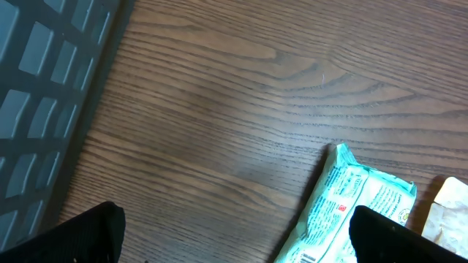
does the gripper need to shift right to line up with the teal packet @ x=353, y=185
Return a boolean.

True

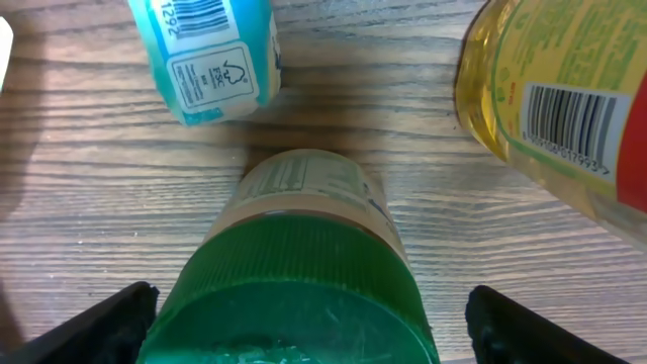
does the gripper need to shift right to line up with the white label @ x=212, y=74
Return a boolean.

False

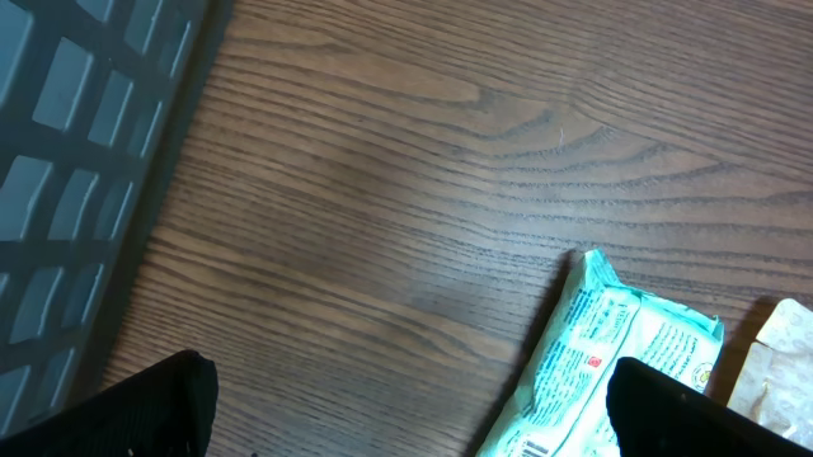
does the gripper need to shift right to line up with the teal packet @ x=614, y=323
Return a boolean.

True

